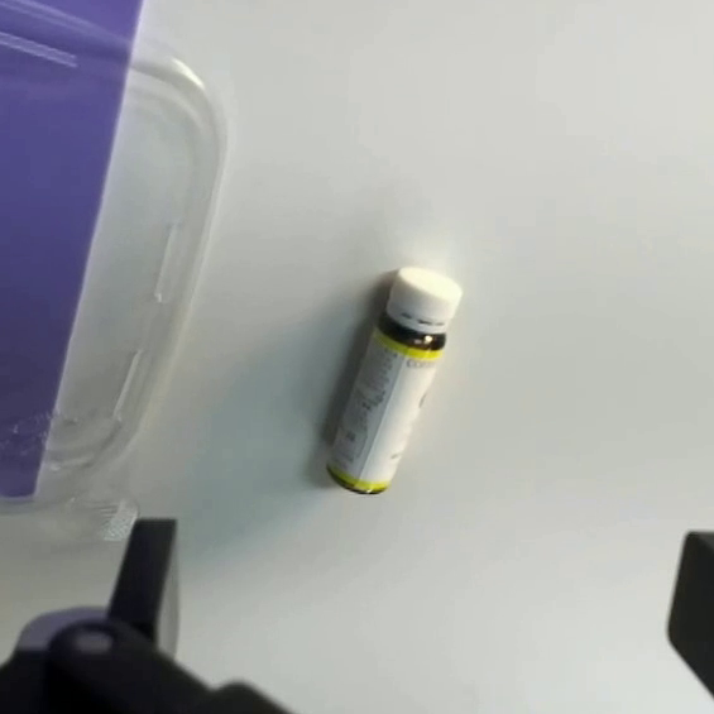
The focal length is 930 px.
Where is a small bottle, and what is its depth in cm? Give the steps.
Position in the image: (389, 384)
Opposite edges: (347, 489), (433, 272)
Apparent size = sqrt((433 - 347)**2 + (489 - 272)**2) = 233 px
True size ~ 8.3 cm
Distance from the camera = focal length * true size / apparent size = 930 * 8.3 / 233 = 33.1 cm
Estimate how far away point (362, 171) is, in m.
0.290
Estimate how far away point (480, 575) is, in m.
0.380
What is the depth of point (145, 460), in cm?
34.9
